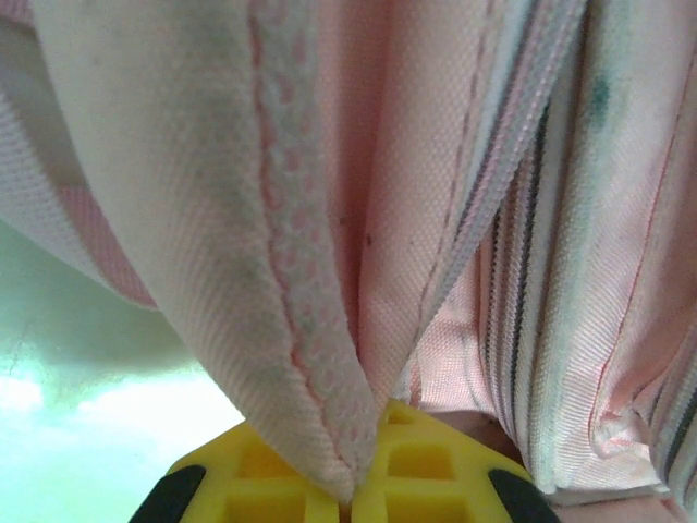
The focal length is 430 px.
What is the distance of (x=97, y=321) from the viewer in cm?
9.3

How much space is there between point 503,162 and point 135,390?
93mm

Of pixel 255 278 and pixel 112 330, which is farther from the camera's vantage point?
pixel 112 330

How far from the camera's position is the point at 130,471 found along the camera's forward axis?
106 millimetres

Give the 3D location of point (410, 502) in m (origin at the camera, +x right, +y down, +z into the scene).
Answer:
(0.010, 0.033, 0.060)

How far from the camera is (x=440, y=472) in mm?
70

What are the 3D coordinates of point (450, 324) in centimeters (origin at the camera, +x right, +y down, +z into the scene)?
(2.6, 1.4, 10.3)

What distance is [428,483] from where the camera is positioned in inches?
2.39

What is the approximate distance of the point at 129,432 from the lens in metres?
0.103

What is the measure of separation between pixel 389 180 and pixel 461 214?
0.013m

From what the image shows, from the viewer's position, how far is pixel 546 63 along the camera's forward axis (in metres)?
0.060

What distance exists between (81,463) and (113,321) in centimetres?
3.7

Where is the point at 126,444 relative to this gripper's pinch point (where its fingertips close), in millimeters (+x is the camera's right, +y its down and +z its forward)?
(-53, 9, 10)

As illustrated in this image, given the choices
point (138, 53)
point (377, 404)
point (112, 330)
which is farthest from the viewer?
point (112, 330)

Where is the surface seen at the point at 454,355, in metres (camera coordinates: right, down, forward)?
(0.028, 0.023, 0.107)

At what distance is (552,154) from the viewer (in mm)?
81

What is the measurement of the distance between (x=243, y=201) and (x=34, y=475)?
3.60 inches

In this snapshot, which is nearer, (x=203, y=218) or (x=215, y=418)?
(x=203, y=218)

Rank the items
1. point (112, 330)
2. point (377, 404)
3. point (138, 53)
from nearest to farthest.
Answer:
point (138, 53) → point (377, 404) → point (112, 330)

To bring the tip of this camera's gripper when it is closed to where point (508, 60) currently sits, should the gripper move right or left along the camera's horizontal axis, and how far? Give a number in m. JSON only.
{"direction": "right", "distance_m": 0.022}

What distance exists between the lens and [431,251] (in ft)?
0.220

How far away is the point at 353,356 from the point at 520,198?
0.047 m

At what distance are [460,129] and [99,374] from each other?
0.298ft

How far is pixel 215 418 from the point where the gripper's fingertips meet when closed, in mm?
39

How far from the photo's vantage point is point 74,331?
91 mm

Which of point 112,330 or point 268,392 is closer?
point 268,392
